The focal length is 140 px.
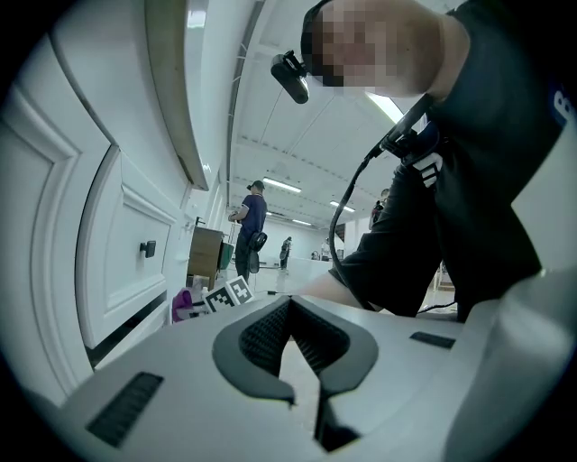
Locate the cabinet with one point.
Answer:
(109,263)

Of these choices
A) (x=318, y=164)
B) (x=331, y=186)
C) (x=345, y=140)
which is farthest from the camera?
(x=331, y=186)

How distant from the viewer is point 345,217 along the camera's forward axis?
5270 mm

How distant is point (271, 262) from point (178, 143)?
480.1cm

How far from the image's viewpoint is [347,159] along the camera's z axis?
282.4 centimetres

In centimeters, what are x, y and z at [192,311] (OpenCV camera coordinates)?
(-22.6, 18.7, 24.8)

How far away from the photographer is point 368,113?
1.491m

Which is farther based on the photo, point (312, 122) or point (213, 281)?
point (312, 122)

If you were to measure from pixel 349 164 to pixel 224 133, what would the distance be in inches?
110.52

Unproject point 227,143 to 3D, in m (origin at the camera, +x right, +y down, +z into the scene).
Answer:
(-1.359, -1.916, 2.516)

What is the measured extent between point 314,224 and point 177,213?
5100 mm

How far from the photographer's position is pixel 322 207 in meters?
5.015

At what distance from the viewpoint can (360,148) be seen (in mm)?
2414

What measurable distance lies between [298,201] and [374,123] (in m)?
3.437

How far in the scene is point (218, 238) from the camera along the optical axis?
145.9 centimetres

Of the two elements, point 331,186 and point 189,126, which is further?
point 331,186

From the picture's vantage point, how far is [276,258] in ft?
15.918

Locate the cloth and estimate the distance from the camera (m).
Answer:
[183,304], 0.260 m

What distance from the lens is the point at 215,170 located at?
2245 millimetres
